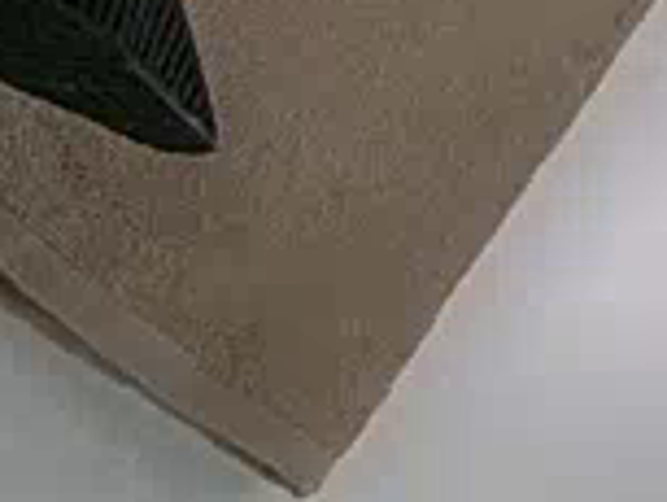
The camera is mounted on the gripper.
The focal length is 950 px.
What distance is the spot at (28, 491) from the camera at?
[A] 30.1 centimeters
[B] 7.7 centimeters
[C] 12.1 centimeters
[D] 19.1 centimeters
A
What distance is the spot at (355, 386) from the camera at?
[A] 34.4 centimeters
[B] 60.3 centimeters
[C] 105.7 centimeters
A
What distance is the spot at (603, 185) from the camera at?
[A] 73.4 centimeters
[B] 41.6 centimeters
[C] 23.6 centimeters
[D] 129.5 centimeters
B
What distance is the spot at (128, 360) from the camera at?
[A] 19.2 centimeters
[B] 7.4 centimeters
[C] 30.9 centimeters
[D] 11.9 centimeters
C
What distance is the spot at (141, 390) from the camera at?
[A] 22.4 centimeters
[B] 15.8 centimeters
[C] 11.1 centimeters
[D] 31.8 centimeters
D
What distance is the spot at (71, 333) from the camera at?
[A] 16.5 centimeters
[B] 57.6 centimeters
[C] 30.8 centimeters
[D] 107.7 centimeters
C
How far does the camera sit from the spot at (420, 93)?
[A] 21.1 centimeters
[B] 36.0 centimeters
[C] 105.5 centimeters
[D] 61.6 centimeters
B
If you stretched a string from the spot at (71, 333) straight to the spot at (28, 491), how long would it be?
[A] 2.5 centimeters
[B] 4.7 centimeters
[C] 0.7 centimeters
[D] 1.3 centimeters
B
